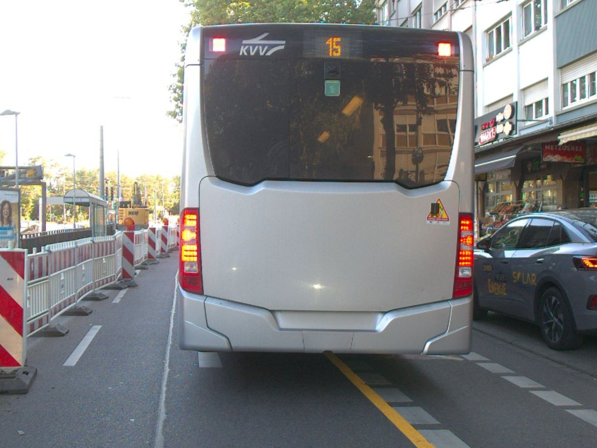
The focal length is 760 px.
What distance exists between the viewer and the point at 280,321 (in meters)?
6.30

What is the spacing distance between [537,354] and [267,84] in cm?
481

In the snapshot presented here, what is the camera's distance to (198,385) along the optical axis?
6069 millimetres

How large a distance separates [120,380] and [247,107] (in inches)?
108

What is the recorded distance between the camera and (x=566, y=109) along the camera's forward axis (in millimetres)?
22708

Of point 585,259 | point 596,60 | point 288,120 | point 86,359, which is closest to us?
point 288,120

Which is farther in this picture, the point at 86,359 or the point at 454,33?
the point at 86,359

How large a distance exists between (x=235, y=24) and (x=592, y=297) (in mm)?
5021

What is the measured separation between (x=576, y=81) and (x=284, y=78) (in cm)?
1821

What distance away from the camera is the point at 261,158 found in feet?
20.6

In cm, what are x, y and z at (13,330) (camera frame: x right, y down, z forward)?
(-258, 91, 679)

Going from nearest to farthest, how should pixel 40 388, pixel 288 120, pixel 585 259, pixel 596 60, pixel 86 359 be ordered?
pixel 288 120 → pixel 40 388 → pixel 86 359 → pixel 585 259 → pixel 596 60

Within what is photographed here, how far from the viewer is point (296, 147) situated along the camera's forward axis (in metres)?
6.29

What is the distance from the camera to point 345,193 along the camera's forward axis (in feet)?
20.8

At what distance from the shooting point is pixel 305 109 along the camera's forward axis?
631cm

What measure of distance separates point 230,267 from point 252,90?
1405 millimetres

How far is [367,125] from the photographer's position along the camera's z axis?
633 centimetres

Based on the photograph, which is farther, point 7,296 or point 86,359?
point 86,359

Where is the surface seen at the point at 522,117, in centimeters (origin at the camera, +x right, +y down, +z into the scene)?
(777, -353, 2693)

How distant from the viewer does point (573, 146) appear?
826 inches

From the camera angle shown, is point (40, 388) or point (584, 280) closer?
point (40, 388)

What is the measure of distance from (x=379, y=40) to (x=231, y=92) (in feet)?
4.24

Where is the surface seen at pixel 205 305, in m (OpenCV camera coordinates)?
(-0.76, 0.63, 6.22)
